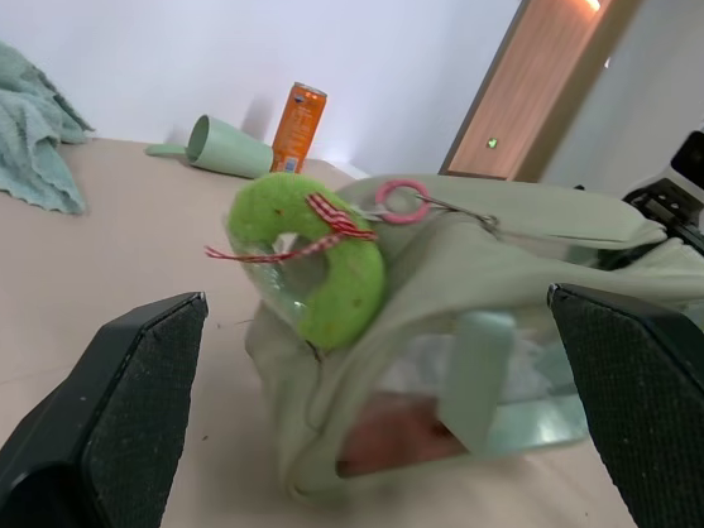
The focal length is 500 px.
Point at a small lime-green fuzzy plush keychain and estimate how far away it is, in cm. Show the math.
Pixel: (274, 206)
Edge pixels: (240, 191), (373, 317)
Apparent span = sqrt((373 - 240)**2 + (317 - 191)**2) = 183 px
Real span ~ 7.0 cm
Depth = focal length * real span / apparent span = 500 * 7.0 / 183 = 19.1 cm
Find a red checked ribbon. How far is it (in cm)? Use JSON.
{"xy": [339, 221], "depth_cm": 18.2}
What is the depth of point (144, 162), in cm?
60.5
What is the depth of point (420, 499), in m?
0.299
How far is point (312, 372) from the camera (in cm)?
21.2
